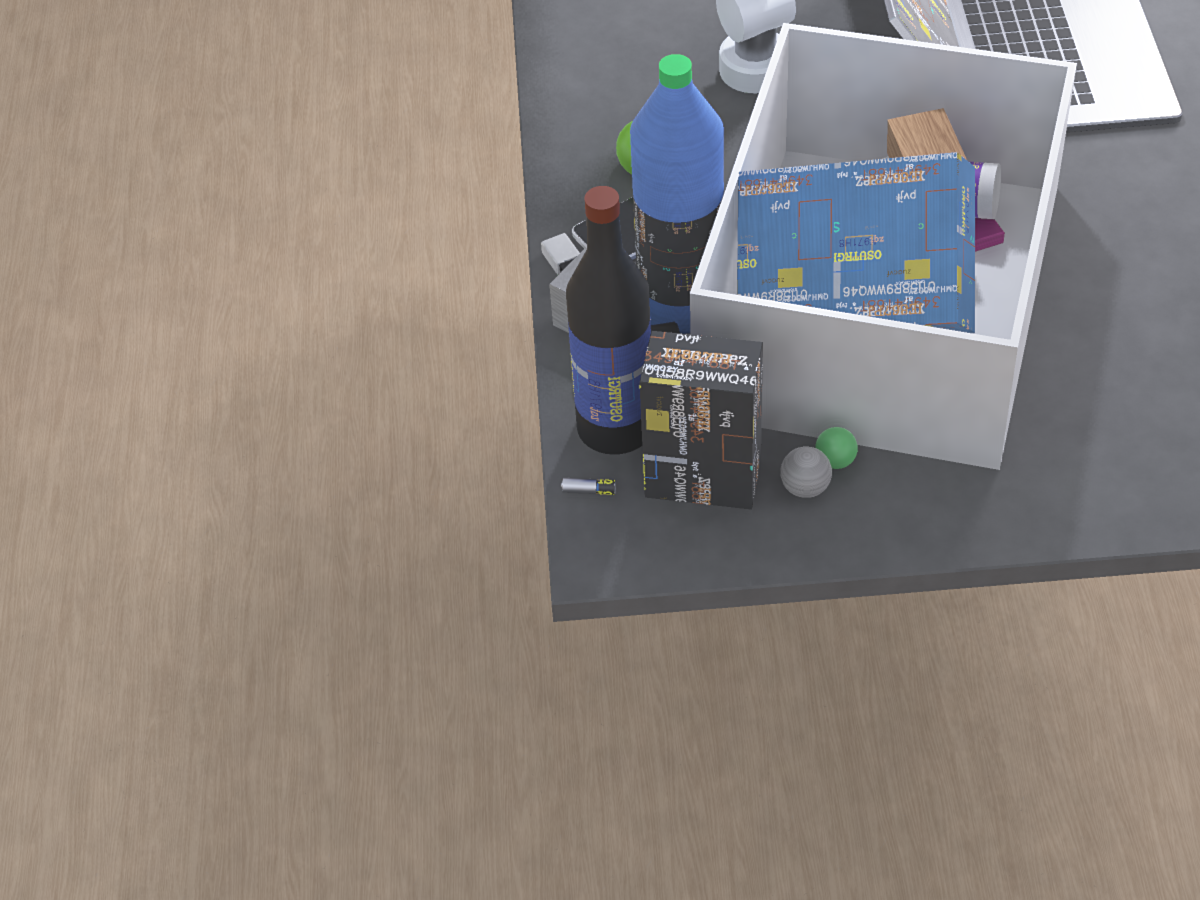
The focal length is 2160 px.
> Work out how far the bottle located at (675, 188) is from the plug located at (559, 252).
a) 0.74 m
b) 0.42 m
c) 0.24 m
c
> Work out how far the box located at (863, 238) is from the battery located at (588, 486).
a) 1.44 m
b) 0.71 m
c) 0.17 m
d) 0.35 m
d
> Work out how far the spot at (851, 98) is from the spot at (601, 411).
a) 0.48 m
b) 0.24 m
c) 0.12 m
a
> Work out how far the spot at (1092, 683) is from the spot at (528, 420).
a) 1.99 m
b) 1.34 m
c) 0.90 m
c
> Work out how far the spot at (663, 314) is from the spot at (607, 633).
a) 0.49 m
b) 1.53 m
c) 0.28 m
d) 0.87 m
d
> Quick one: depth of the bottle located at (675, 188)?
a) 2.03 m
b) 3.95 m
a
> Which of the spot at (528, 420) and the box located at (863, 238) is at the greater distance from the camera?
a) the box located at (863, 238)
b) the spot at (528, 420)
b
